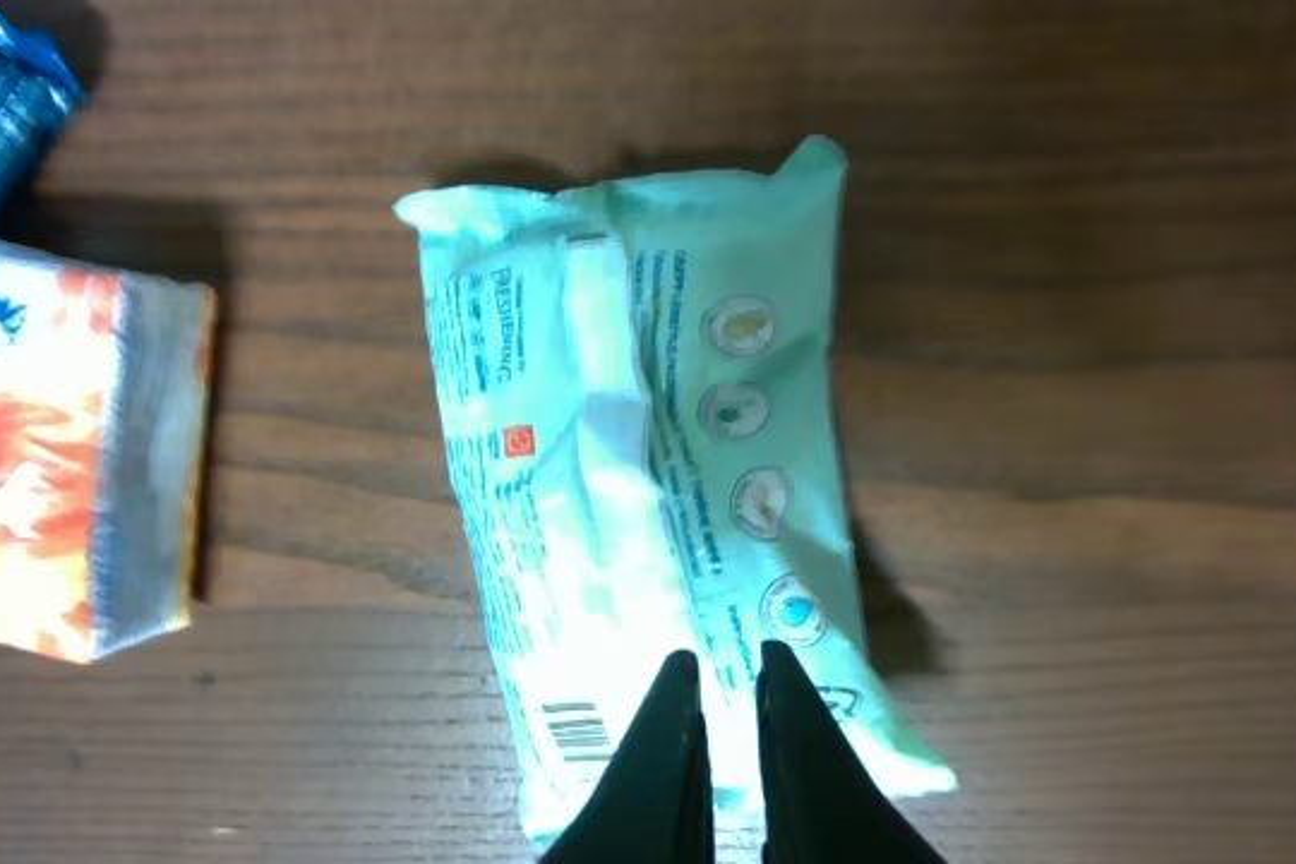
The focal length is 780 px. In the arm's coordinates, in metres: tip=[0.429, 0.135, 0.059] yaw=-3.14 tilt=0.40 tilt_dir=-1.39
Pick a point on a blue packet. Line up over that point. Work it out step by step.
Blue packet: at (15, 94)
Where the gripper would land: (727, 624)
Error right in the picture ~ -0.140 m
Error up in the picture ~ 0.096 m
Picture right, in the arm's axes = (cos(yaw), sin(yaw)) = (cos(-3.14), sin(-3.14)) = (-1.000, -0.002)
Picture up, in the arm's axes = (-sin(yaw), cos(yaw)) = (0.002, -1.000)
Move = error right * picture right + error up * picture up = -0.140 * (-1.000, -0.002) + 0.096 * (0.002, -1.000) = (0.140, -0.096) m
Target = tip + move = (0.429, 0.135) + (0.140, -0.096) = (0.569, 0.039) m
Distance to move = sqrt(0.140**2 + (-0.096)**2) = 0.170 m
Already lined up (within 0.02 m)? 0.170 >= 0.02, so no
